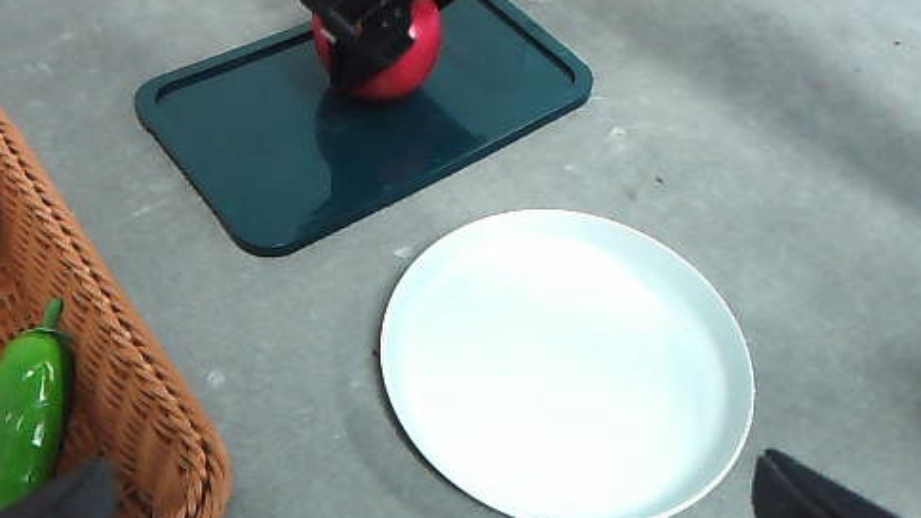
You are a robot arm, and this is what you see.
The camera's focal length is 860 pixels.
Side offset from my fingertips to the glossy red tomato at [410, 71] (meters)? It's 0.019 meters to the left.
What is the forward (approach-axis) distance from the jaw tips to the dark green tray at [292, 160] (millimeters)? Approximately 405 millimeters.
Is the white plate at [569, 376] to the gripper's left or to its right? The white plate at [569, 376]? right.
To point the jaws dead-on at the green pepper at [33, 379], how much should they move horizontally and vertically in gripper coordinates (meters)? The sideways and vertical offset from the gripper's axis to the green pepper at [33, 379] is 0.176 meters to the left and 0.104 meters down.
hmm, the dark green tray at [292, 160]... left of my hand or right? Pretty sure it's left.
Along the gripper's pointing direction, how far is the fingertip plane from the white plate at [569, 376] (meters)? Something like 0.291 meters.
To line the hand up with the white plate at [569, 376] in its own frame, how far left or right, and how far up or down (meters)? The in-plane displacement from the gripper axis to the white plate at [569, 376] amounts to 0.066 meters to the right and 0.134 meters down.
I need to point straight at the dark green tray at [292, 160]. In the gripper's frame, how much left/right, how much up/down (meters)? Go 0.089 meters to the left and 0.048 meters down.
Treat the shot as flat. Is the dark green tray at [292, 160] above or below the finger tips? In the shot, the dark green tray at [292, 160] is above the finger tips.
